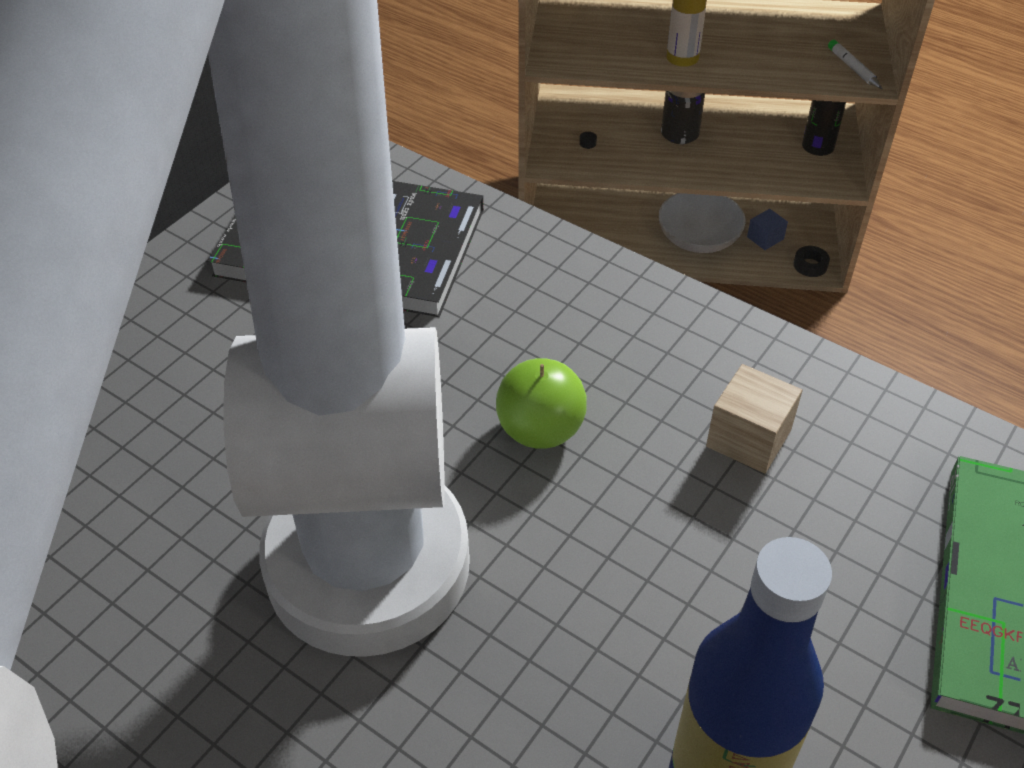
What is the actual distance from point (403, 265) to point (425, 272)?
1.9 centimetres

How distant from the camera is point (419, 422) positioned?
0.58m

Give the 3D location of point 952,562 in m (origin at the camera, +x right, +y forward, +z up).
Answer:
(0.274, 0.715, -0.111)

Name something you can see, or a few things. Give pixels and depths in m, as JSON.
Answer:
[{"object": "bottle", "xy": [759, 668], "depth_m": 0.499}]

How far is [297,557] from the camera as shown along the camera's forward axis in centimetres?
70.0

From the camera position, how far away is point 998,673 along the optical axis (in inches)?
26.21

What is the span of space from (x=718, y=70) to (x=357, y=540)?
121.8 cm

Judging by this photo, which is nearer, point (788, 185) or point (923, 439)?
point (923, 439)

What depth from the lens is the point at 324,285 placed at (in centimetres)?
53.5

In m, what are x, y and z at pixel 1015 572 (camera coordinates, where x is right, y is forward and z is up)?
(0.311, 0.710, -0.116)

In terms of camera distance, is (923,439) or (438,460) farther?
(923,439)

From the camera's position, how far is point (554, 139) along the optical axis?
1.86 metres

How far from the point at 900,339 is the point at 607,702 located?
4.307 ft

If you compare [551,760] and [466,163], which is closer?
[551,760]

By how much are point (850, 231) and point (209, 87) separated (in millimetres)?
1237

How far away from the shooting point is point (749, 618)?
48.6 centimetres

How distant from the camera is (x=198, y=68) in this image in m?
0.36

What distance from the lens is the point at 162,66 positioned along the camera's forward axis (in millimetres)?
339
